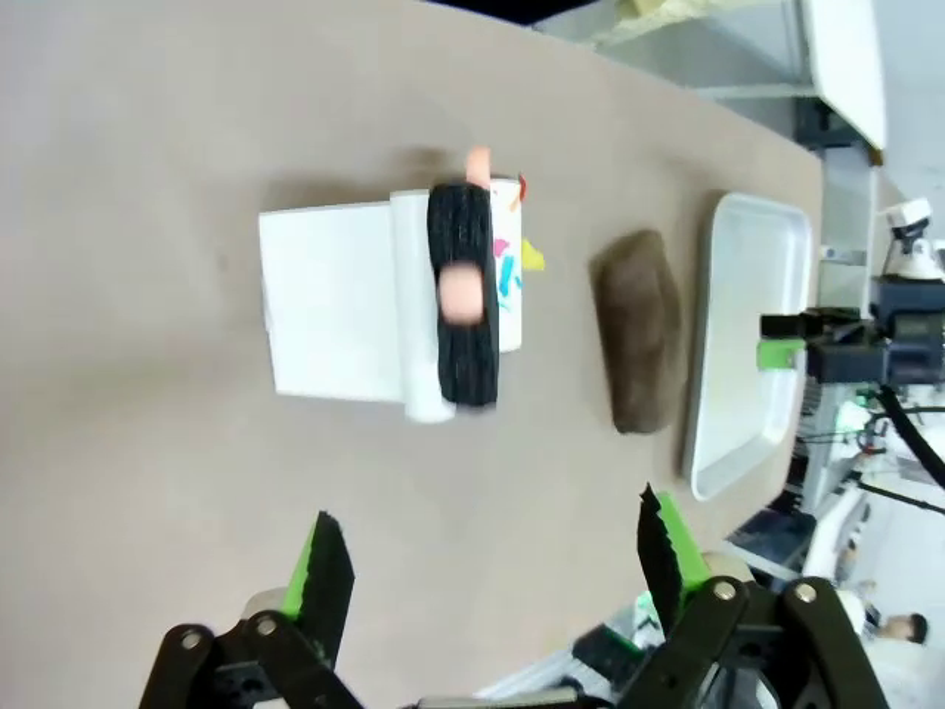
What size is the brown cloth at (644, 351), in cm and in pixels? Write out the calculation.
Physical span: about 18.1 cm
Endpoints: (627, 236), (657, 431)
Apparent span = sqrt((657 - 627)^2 + (431 - 236)^2) = 197 px
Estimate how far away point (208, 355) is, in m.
0.27
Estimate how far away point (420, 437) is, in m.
0.37
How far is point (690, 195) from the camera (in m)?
0.50
